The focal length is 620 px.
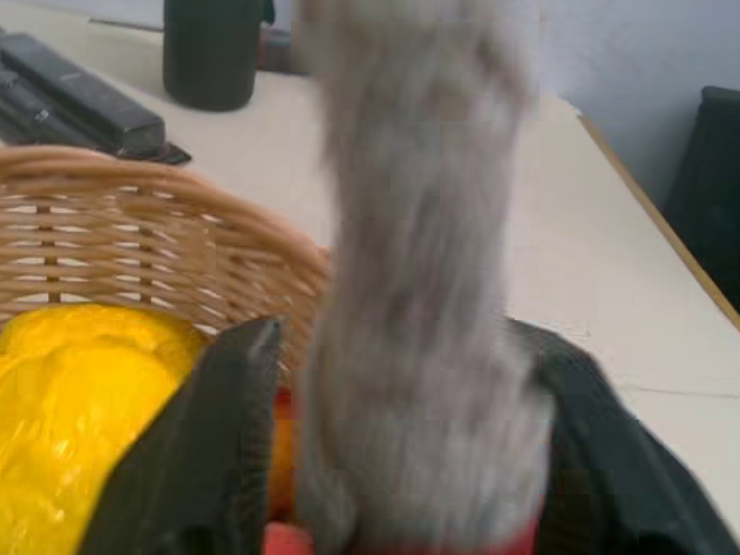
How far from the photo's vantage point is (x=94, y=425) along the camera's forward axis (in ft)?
0.438

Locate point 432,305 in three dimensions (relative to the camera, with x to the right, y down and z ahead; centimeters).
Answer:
(0.7, 0.3, 6.7)

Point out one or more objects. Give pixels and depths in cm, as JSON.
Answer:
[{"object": "handle", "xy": [73, 168], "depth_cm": 19.1}]

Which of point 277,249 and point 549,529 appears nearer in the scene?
point 549,529

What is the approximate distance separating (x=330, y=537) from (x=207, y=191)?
14.2cm

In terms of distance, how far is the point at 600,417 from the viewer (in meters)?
0.067

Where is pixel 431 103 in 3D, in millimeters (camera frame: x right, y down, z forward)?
(6, -16, 59)

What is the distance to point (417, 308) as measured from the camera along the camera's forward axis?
0.218 feet

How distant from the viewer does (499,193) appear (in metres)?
0.066

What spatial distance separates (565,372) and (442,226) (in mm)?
23

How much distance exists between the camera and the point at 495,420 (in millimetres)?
65

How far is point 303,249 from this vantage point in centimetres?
19.1

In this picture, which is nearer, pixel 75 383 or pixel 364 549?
pixel 364 549

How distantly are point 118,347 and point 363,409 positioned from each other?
3.84 inches

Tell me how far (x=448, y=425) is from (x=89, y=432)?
0.326 feet

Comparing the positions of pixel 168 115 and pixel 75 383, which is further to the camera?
pixel 168 115

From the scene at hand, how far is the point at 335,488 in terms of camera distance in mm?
72

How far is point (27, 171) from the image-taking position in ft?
0.623
